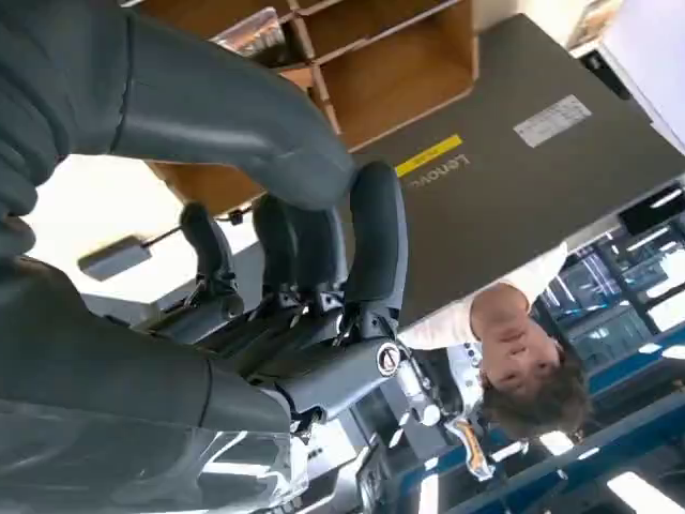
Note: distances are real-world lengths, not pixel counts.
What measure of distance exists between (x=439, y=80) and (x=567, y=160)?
0.186m

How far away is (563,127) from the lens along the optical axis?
42.7 centimetres

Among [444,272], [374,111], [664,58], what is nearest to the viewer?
[374,111]

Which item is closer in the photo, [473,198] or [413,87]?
[413,87]

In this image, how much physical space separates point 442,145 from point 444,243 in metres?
0.107

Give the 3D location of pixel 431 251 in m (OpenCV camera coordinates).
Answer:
(0.080, -0.005, 0.414)

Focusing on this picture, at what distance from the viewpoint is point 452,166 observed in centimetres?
44.3

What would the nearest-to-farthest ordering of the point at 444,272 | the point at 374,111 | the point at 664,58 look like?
the point at 374,111
the point at 444,272
the point at 664,58

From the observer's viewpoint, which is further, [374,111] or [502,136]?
[502,136]

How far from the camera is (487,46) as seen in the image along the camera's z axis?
49.1cm

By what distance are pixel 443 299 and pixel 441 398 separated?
6.163 ft

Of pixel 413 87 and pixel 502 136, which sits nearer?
pixel 413 87

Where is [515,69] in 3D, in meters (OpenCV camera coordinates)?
(0.178, -0.193, 0.469)

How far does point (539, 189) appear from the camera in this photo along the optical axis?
40.9 cm

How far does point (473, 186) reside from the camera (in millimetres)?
429

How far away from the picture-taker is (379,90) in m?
0.297

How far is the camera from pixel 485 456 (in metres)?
2.108

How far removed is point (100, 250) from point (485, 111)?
45.2 centimetres

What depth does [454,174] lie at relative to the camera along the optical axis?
43.9 cm

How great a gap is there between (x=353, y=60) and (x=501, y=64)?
244 millimetres

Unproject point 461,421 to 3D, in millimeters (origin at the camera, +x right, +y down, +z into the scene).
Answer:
(554, 761, 2119)

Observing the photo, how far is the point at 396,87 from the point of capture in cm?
29.6

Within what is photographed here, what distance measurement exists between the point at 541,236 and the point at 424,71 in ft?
0.596
